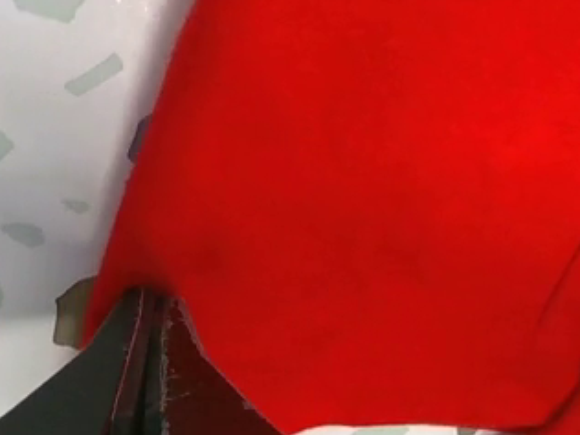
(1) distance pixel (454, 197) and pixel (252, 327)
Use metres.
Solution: 0.052 meters
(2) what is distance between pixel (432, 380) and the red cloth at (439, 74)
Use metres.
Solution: 0.093 meters
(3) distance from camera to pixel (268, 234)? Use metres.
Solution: 0.147 meters
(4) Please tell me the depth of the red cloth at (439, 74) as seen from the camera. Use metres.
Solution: 0.137 meters
